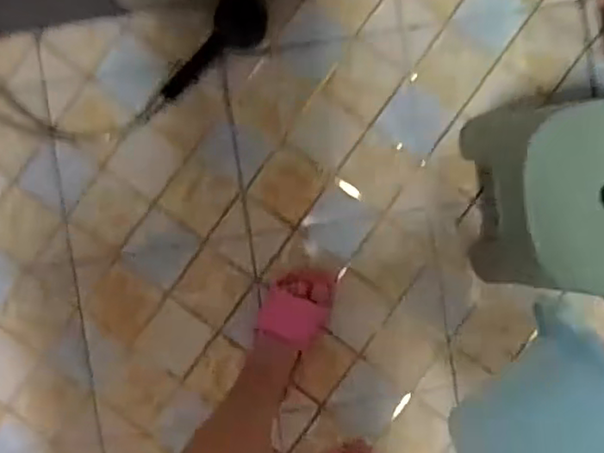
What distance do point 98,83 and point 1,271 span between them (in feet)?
1.18

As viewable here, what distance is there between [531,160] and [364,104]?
0.32 metres

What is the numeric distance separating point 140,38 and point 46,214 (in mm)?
331

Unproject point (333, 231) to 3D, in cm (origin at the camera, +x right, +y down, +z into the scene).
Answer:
(5.1, 0.7, 106.6)

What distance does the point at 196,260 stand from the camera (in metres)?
1.07

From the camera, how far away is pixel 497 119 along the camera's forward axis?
1053 mm

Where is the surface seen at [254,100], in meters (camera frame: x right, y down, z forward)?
(-0.079, -0.210, 1.058)

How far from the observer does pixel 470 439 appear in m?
0.53

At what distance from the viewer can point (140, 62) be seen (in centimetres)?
102.9

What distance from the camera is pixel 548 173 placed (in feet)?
2.77

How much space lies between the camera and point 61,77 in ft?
3.42

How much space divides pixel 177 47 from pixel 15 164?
0.33m

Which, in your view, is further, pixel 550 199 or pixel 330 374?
pixel 330 374

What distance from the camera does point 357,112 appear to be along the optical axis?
1072 millimetres

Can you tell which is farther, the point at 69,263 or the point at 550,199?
the point at 69,263

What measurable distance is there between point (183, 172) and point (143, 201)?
0.08 meters

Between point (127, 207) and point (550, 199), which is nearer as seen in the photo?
point (550, 199)

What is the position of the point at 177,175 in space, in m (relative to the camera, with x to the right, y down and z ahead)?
(-0.207, -0.086, 1.060)

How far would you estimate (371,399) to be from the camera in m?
1.10

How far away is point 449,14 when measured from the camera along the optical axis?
104.7 cm

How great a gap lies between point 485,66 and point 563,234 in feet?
1.10
